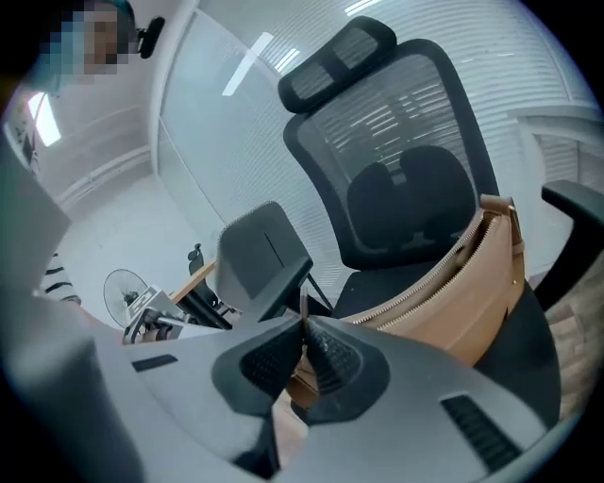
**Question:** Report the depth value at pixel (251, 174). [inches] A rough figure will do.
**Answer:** Approx. 29in

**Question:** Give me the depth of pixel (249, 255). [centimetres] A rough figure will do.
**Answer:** Approx. 44cm

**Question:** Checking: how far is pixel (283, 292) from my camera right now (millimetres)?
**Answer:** Approx. 286mm

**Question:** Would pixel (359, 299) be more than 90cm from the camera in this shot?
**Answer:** No

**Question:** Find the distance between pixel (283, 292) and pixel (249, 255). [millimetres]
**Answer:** Approx. 212mm

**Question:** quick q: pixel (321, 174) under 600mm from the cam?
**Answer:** Yes

